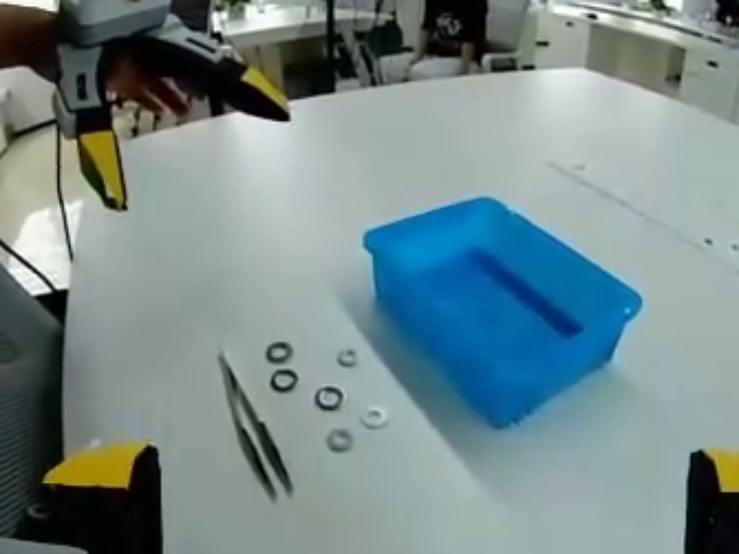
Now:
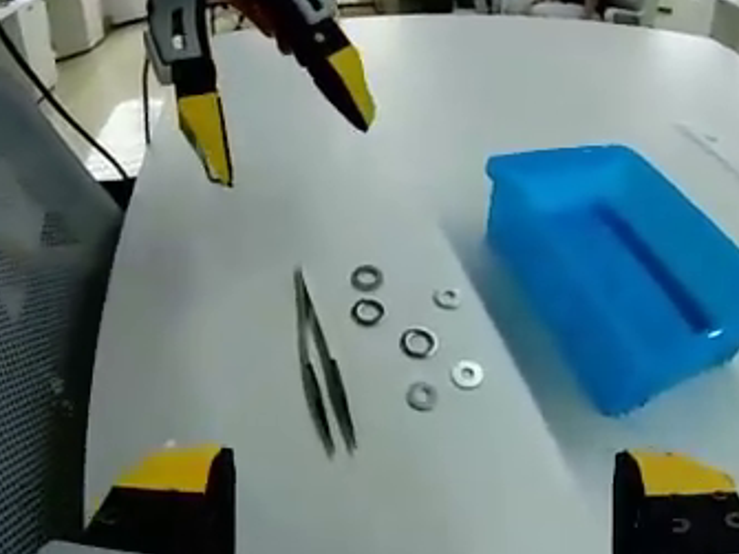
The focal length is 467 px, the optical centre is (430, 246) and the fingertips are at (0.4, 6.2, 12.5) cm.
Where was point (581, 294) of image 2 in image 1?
[458, 334]
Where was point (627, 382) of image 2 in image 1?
[510, 399]
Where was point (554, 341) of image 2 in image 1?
[446, 375]
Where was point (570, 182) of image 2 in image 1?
[439, 239]
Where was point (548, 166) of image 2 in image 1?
[418, 230]
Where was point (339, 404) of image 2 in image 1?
[273, 457]
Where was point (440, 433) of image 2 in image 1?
[358, 468]
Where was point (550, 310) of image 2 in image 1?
[438, 350]
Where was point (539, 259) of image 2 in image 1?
[419, 311]
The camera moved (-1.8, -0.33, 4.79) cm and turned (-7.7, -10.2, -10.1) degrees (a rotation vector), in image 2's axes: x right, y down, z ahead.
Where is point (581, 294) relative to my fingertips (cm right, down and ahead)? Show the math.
Same point in image 1: (458, 334)
Lens distortion: too large to triangulate
Estimated depth ≈ 21.6 cm
Right of the camera ≈ 7.3 cm
Down from the camera ≈ 2.3 cm
From the fingertips = (right, down, depth) − fingertips = (7.3, 2.3, 21.6) − (0.4, 6.2, 12.5) = (6.9, -3.9, 9.1) cm
Would the fingertips close on that exact spot? no
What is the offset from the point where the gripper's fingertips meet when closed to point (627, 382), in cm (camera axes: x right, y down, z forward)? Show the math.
Same point in image 1: (510, 399)
Lens distortion: too large to triangulate
Estimated depth ≈ 18.8 cm
Right of the camera ≈ 8.7 cm
Down from the camera ≈ 6.1 cm
From the fingertips = (right, down, depth) − fingertips = (8.7, 6.1, 18.8) − (0.4, 6.2, 12.5) = (8.3, -0.1, 6.3) cm
Would the fingertips close on that exact spot? no
